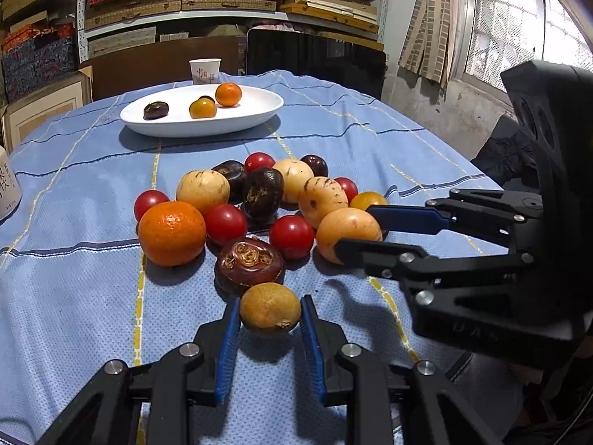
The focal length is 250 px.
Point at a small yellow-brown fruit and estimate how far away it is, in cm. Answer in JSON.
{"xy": [269, 308], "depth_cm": 10.6}
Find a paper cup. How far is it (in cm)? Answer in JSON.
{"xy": [203, 68], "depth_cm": 44.0}
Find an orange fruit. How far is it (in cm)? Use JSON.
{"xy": [171, 229], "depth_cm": 14.0}
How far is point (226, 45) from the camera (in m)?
1.050
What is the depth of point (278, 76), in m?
0.620
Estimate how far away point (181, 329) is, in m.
0.131
